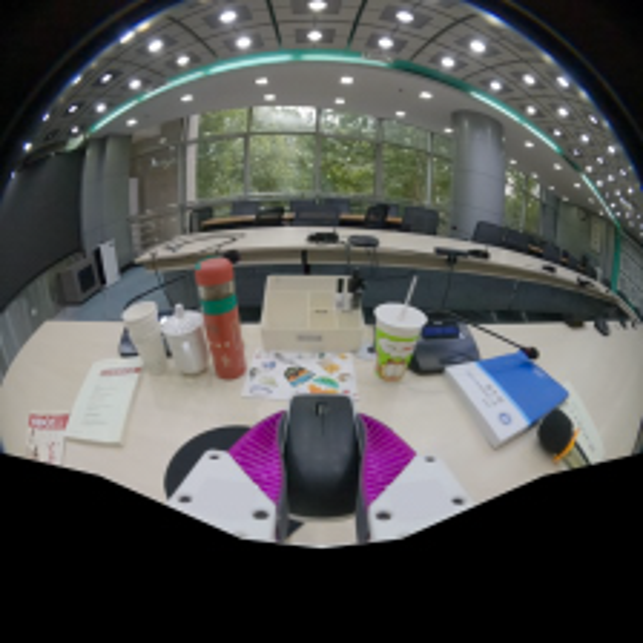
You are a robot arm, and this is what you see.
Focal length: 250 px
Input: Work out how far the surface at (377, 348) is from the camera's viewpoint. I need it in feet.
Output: 1.5
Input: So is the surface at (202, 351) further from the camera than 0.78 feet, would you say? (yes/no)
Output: Yes
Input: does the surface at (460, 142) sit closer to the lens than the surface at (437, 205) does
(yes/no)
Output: Yes
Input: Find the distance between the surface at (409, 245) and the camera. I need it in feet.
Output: 5.4
